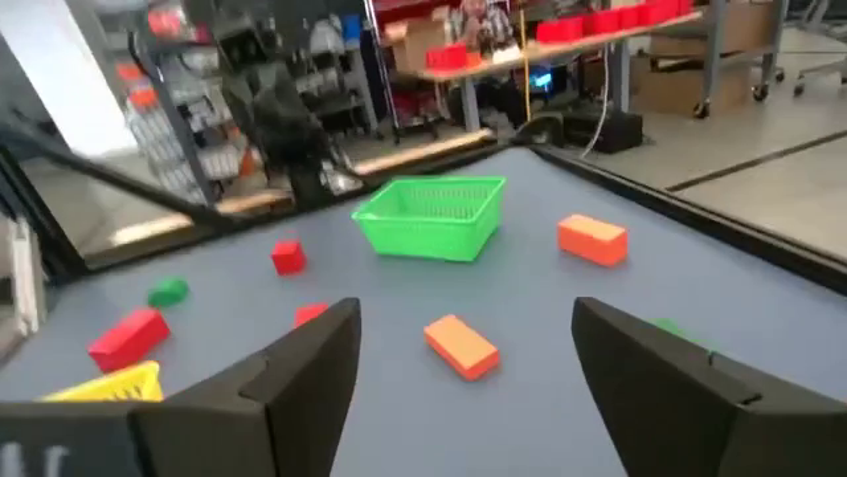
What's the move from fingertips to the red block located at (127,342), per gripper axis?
left: 29.2 cm, down: 17.4 cm and forward: 24.1 cm
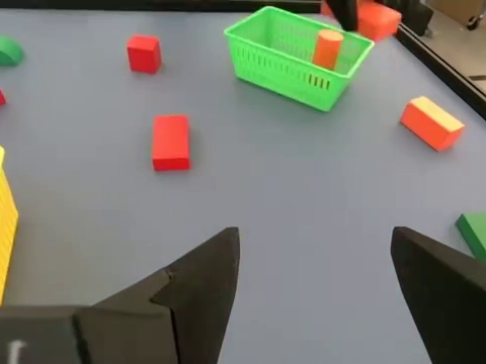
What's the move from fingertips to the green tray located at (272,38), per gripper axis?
left: 2.8 cm, up: 8.4 cm and forward: 39.0 cm
